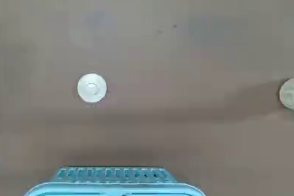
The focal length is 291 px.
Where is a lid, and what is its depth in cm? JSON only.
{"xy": [92, 87], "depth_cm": 59.6}
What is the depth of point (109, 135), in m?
0.621
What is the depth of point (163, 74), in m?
0.594
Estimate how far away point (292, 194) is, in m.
0.654
